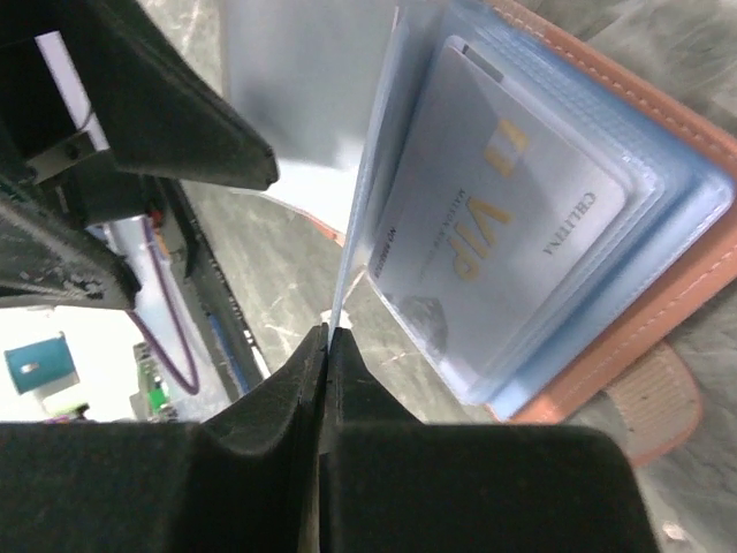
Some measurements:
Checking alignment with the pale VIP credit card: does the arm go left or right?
right
